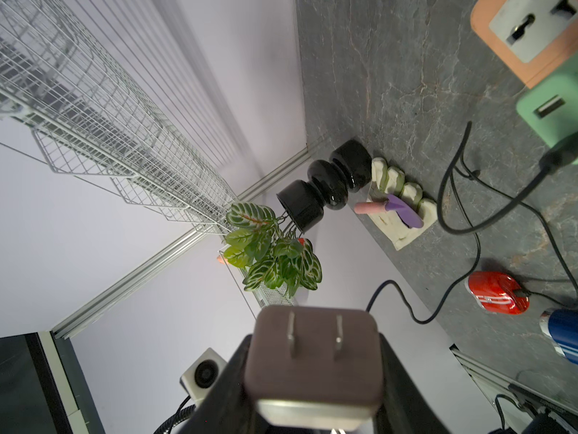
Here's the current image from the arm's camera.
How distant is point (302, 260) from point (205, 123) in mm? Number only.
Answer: 345
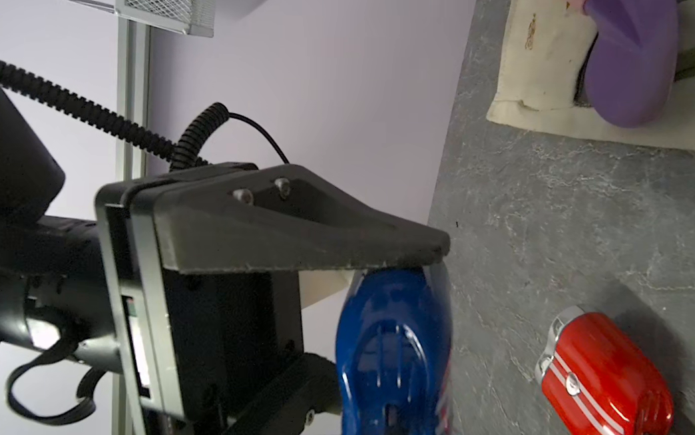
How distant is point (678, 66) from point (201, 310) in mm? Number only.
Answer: 230
